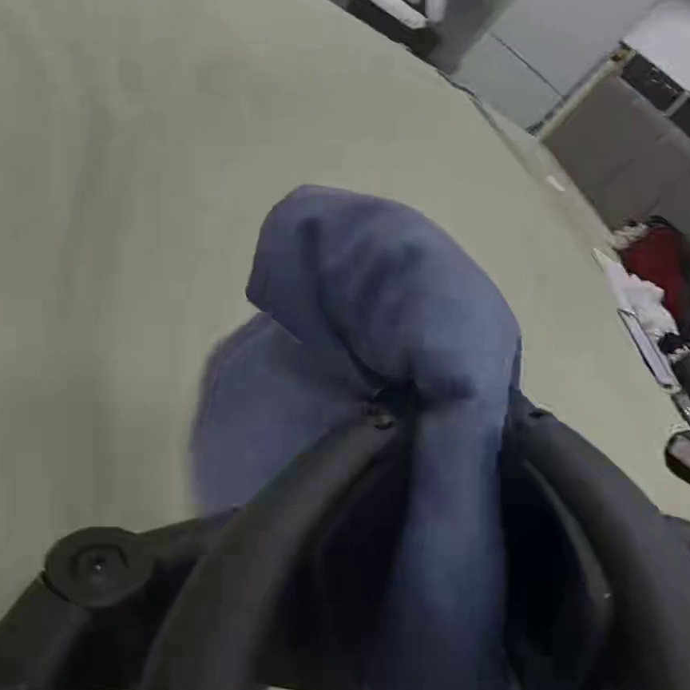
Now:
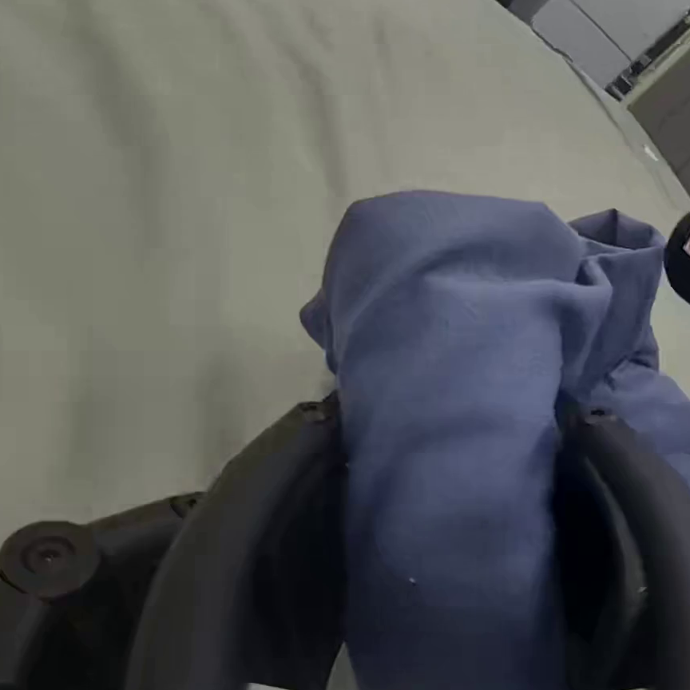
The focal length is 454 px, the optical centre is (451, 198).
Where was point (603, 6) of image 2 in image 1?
[531, 45]
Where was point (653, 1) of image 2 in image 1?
[580, 36]
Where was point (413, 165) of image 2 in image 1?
[178, 194]
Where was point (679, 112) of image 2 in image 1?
[592, 140]
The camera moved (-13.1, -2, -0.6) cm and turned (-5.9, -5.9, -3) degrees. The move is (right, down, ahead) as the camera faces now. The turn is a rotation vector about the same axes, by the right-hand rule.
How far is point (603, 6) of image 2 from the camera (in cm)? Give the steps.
Same point in image 1: (531, 45)
Lens distortion: too large to triangulate
Depth ~ 317.8 cm
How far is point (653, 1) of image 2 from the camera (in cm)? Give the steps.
Same point in image 1: (580, 36)
Lens distortion: too large to triangulate
Depth ~ 317.2 cm
